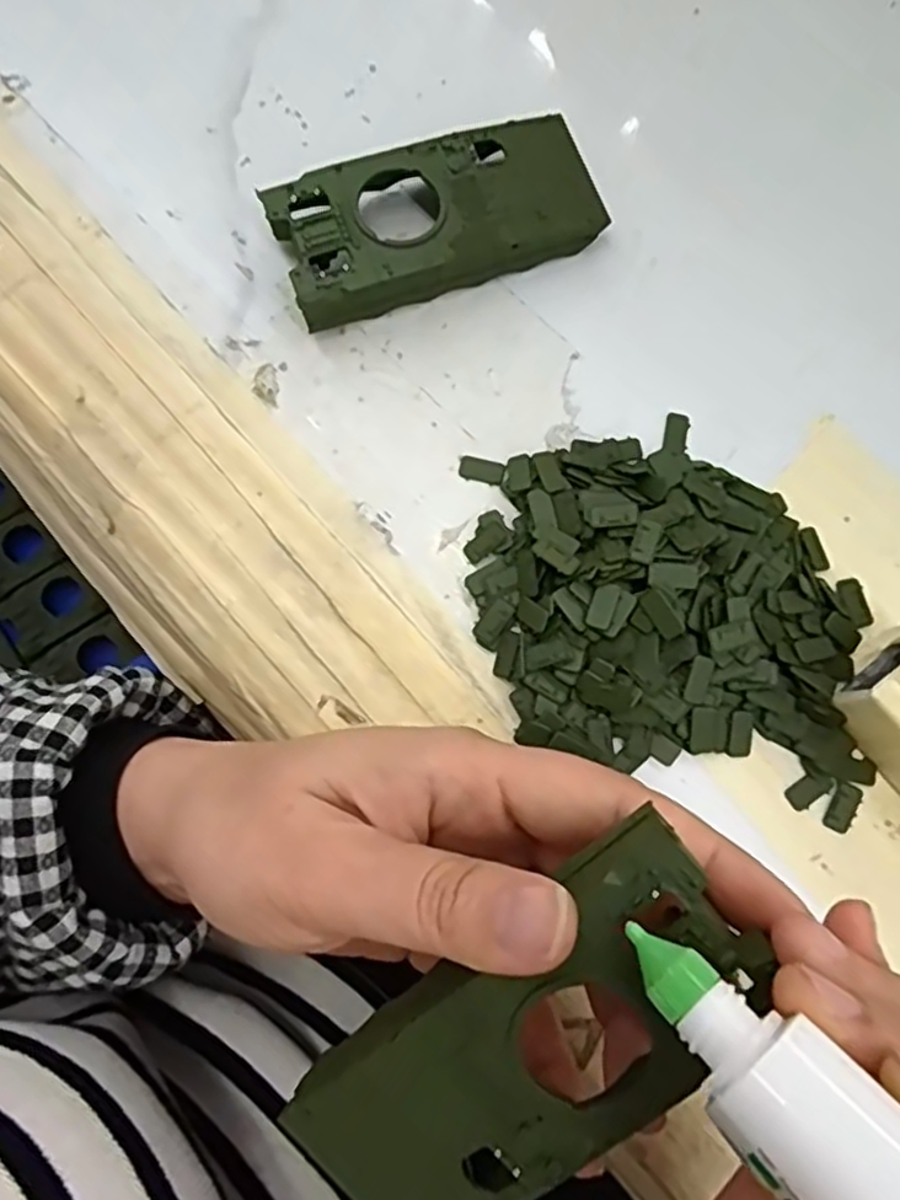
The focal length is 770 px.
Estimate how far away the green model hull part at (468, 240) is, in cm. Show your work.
Opposite edges: (288, 277), (594, 183)
Real span ≈ 10.5 cm
Span in the image = √((594 - 288)² + (277 - 183)²) = 320 px
Depth = focal length · real span / span in the image = 770 · 10.5 / 320 = 25.3 cm
